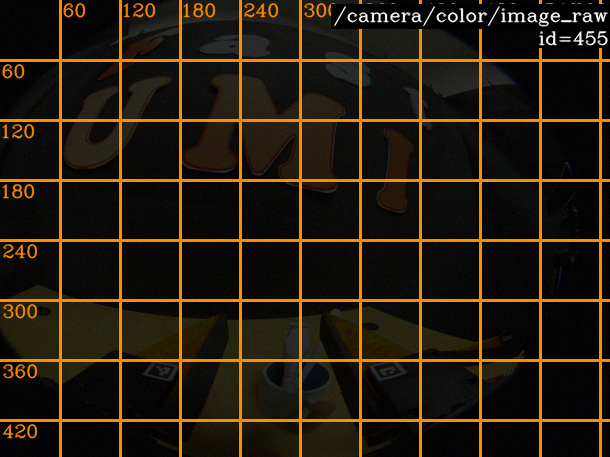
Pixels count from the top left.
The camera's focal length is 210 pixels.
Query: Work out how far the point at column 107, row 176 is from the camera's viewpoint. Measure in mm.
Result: about 289 mm
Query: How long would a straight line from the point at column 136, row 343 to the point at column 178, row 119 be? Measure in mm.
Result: about 587 mm
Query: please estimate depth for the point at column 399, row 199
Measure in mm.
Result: about 709 mm
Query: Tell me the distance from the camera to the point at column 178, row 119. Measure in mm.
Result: about 351 mm
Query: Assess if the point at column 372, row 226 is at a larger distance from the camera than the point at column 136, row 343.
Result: yes
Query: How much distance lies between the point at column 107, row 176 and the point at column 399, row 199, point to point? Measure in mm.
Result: about 919 mm
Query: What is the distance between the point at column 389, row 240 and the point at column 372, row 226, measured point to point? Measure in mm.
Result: about 121 mm
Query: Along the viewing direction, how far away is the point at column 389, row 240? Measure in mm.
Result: about 711 mm
